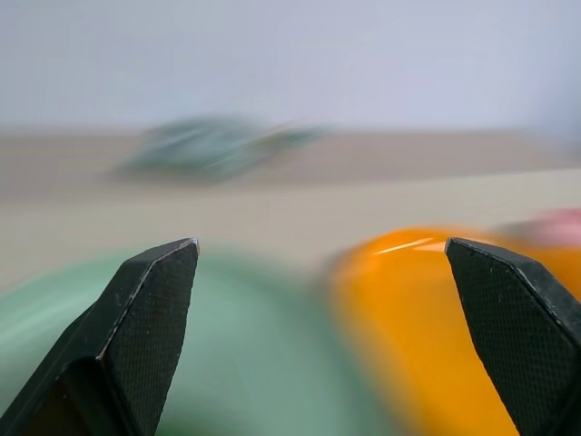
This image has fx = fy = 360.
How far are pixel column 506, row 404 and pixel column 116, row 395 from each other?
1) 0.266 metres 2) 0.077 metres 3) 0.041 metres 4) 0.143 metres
2) 0.077 metres
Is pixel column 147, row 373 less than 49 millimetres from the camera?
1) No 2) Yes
1) No
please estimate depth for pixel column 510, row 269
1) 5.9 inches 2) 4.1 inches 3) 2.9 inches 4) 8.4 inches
3) 2.9 inches
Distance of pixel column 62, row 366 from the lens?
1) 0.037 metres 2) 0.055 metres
2) 0.055 metres
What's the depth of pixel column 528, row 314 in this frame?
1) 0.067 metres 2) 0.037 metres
1) 0.067 metres
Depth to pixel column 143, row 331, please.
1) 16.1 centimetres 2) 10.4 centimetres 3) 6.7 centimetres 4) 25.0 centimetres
3) 6.7 centimetres
